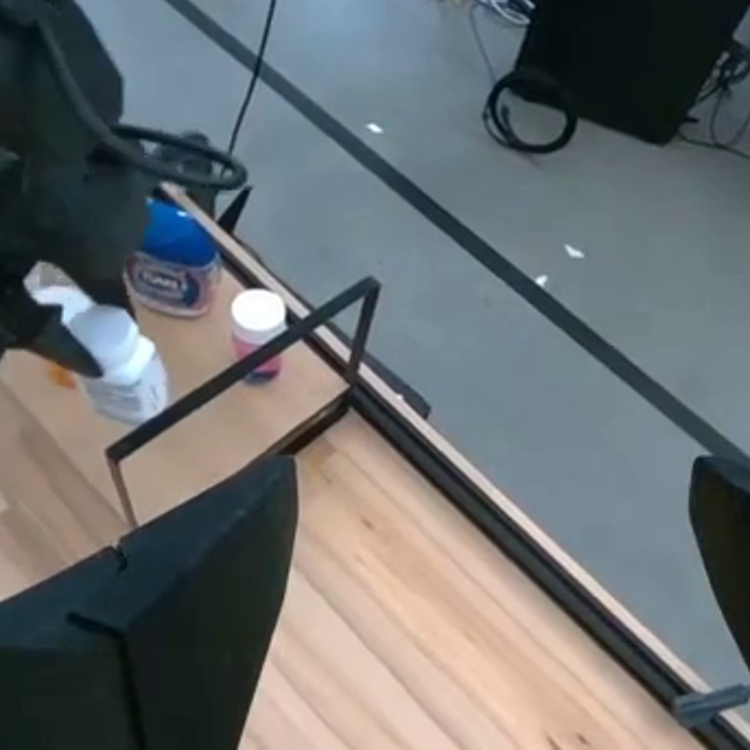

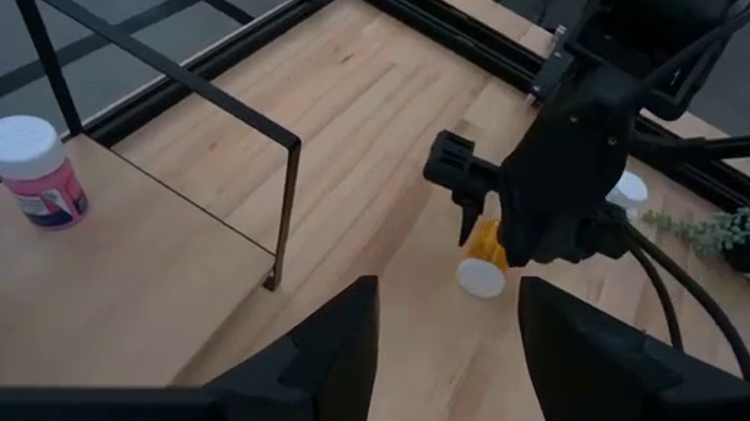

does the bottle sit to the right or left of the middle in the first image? Left
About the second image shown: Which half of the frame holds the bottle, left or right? Left
